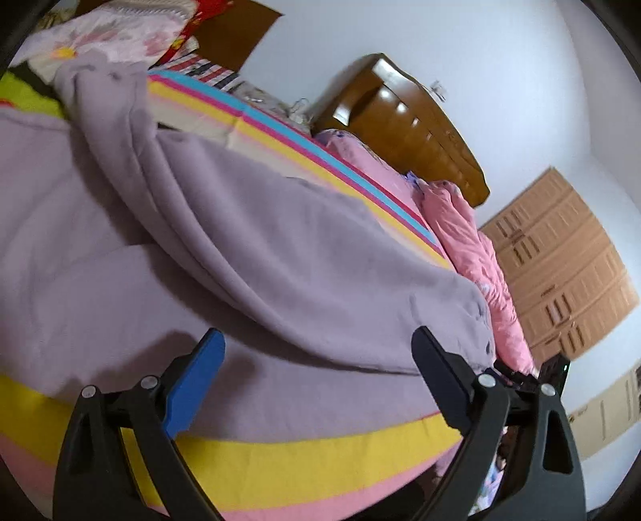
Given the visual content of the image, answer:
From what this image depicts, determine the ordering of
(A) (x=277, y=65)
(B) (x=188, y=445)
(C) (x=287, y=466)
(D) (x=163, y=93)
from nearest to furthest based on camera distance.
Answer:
(B) (x=188, y=445) < (C) (x=287, y=466) < (D) (x=163, y=93) < (A) (x=277, y=65)

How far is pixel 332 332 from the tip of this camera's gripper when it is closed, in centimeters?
5.7

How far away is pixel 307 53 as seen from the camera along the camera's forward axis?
3.551 ft

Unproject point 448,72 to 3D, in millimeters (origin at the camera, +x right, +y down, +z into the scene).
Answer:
(928, -1374, 1196)

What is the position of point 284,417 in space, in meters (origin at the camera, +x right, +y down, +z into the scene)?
(-0.021, 0.092, 0.128)

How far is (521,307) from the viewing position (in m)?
2.16

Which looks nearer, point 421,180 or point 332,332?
point 332,332

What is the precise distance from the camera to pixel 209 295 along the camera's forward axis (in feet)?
0.47

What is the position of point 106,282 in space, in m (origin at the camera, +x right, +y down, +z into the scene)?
(-0.118, 0.010, 0.100)

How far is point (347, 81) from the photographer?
1.26 metres

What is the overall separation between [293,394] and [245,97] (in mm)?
1291

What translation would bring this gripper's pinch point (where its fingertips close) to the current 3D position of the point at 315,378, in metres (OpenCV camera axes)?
(-0.002, 0.045, 0.030)

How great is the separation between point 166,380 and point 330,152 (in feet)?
1.73

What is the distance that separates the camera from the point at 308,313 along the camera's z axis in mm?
177

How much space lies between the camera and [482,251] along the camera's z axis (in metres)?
1.17

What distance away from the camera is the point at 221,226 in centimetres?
14.9

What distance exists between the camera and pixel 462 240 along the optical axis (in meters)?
1.14

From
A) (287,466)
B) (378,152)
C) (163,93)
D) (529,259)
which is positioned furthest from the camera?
(529,259)

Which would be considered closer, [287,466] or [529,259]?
[287,466]

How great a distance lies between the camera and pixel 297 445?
121 millimetres

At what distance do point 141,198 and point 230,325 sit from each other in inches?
3.84

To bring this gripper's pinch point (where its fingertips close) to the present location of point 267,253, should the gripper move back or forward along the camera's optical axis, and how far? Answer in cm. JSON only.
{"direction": "forward", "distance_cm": 4.3}

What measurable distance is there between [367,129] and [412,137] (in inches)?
14.23

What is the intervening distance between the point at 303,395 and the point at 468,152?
2.30m

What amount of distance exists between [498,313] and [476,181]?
1.54 metres

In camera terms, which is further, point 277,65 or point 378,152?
point 378,152

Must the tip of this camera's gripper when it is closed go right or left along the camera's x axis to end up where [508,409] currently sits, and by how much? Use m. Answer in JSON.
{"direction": "right", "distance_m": 0.059}
